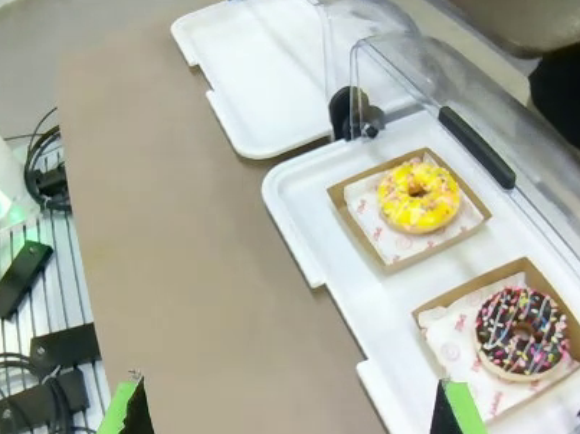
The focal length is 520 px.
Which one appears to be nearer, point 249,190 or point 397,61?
point 397,61

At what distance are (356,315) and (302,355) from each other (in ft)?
0.22

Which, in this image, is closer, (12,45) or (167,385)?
(167,385)

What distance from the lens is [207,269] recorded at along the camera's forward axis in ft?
1.93

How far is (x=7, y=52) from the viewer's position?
2.74m

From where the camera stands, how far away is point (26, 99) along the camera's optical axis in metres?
2.33

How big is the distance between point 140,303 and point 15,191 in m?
0.48

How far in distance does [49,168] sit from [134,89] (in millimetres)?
243

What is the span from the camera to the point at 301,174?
0.64m

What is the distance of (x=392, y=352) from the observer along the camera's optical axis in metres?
0.49

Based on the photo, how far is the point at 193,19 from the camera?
2.987ft

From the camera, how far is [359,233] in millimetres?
578

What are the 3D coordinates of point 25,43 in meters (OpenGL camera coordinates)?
(-1.575, 1.064, -2.748)

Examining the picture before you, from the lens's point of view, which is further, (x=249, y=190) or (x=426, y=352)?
(x=249, y=190)

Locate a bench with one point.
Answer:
[9,339]

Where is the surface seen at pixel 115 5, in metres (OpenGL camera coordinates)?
(-1.018, 1.271, -2.812)

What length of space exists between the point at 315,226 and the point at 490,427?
0.29 m

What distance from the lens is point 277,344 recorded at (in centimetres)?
51.9
